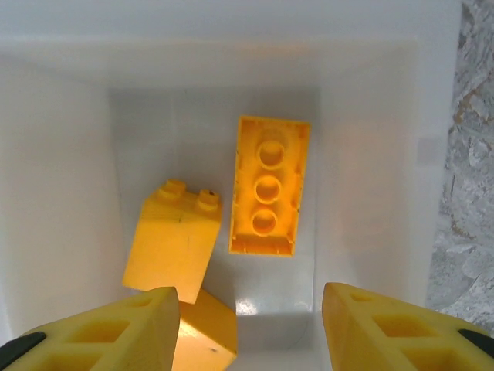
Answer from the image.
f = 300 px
Asked to hand over the left-hand one of the two as seen in the picture, which would you give, the taller brick at <171, 247> or the long brick at <266, 186>?
1. the taller brick
2. the long brick
1
To put a marker next to the taller brick at <171, 247> on the side nearest the long brick at <266, 186>, should it go on the left or right of the taller brick at <171, 247> in the photo?
1. left
2. right
2
If you read the image row by row starting at the top edge, which of the taller brick at <171, 247> or the long brick at <266, 186> comes up first?
1. the taller brick
2. the long brick
2
